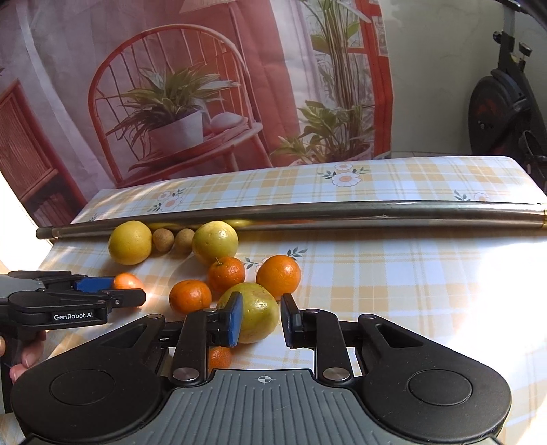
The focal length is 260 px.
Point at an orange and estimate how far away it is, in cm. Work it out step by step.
Pixel: (280, 274)
Endpoints: (264, 262), (296, 289)
Apparent span = sqrt((296 - 264)**2 + (289 - 262)**2) = 42 px
Actual span ~ 3.5 cm
Depth = focal length * actual span / apparent span = 260 * 3.5 / 42 = 21.7 cm
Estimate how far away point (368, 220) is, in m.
0.23
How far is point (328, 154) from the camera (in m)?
0.77
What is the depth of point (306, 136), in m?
0.72
